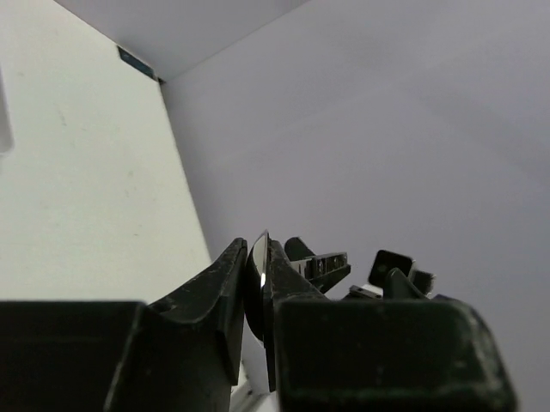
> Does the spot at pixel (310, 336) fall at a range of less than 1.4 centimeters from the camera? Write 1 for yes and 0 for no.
0
